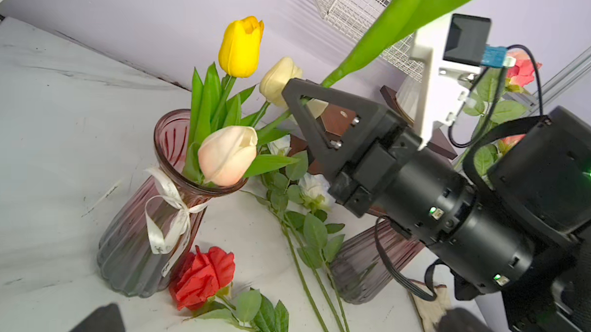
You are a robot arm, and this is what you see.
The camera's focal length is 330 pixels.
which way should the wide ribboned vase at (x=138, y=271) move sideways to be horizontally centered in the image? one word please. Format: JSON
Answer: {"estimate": "right"}
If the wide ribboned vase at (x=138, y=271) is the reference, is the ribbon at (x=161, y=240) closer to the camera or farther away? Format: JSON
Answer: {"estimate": "closer"}
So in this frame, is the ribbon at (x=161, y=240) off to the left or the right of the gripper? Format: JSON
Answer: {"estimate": "left"}
